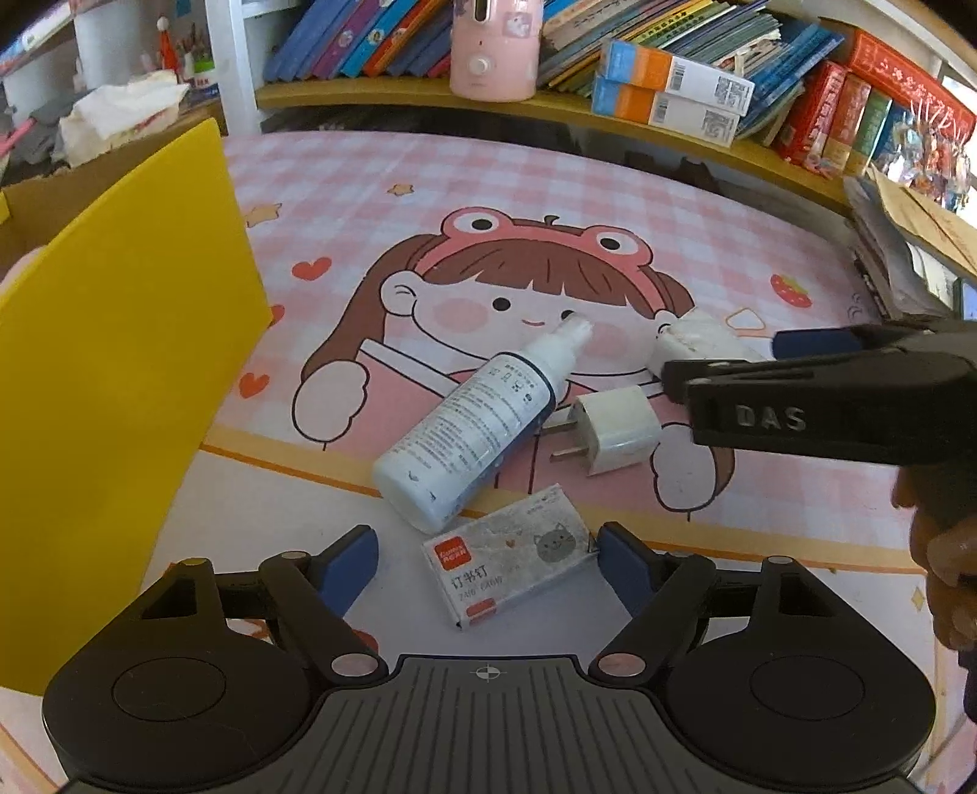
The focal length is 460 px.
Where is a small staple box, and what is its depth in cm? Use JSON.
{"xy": [510, 553], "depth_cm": 14.7}
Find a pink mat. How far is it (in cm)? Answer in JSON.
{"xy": [611, 202], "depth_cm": 31.8}
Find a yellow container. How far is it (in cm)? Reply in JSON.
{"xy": [116, 391], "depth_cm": 11.9}
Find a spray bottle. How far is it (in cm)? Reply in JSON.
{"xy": [474, 422], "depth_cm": 15.7}
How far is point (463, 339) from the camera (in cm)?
22.1
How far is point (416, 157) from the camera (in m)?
0.347
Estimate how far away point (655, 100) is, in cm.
32.9
